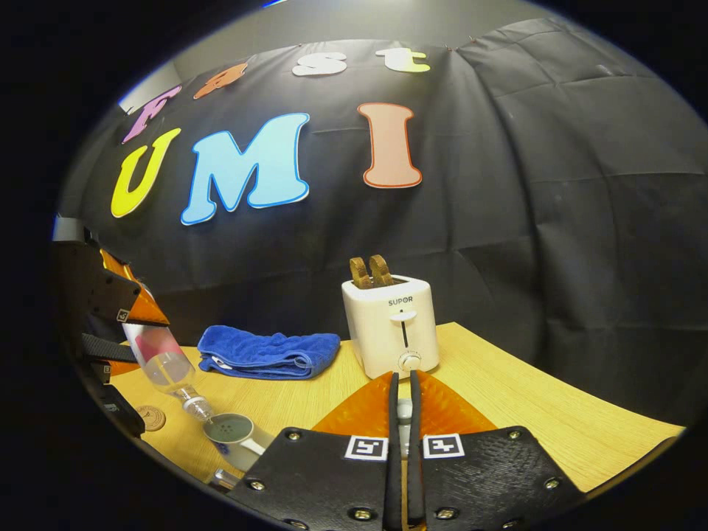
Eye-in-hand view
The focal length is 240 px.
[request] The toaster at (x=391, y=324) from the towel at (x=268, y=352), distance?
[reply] Close to 28.9 centimeters.
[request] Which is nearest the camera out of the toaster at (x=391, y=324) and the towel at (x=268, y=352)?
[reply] The toaster is nearer.
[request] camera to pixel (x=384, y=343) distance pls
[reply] Around 31.9 centimeters.
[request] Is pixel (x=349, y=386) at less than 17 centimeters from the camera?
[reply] No
